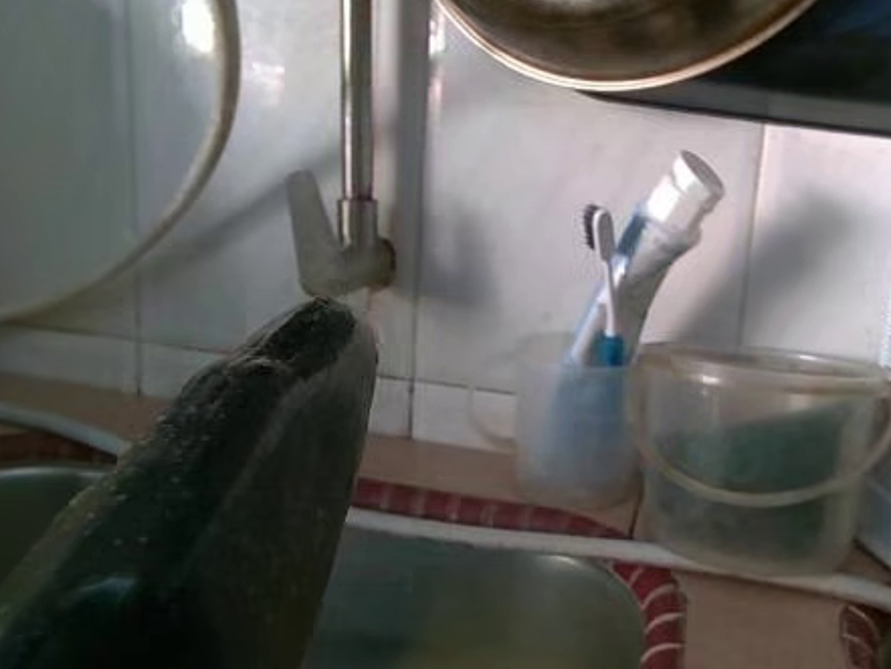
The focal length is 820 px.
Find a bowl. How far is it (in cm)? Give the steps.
Location: (760, 441)
Endpoints: (639, 454), (869, 468)
Size in pixels = sqrt((869 - 639)**2 + (468 - 454)**2) = 230 px
Actual size ~ 10.0 cm
Distance from the camera = focal length * actual size / size in pixels = 820 * 10.0 / 230 = 35.7 cm
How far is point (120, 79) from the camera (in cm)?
49.3
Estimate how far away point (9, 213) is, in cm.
52.1
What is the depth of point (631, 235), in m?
0.372
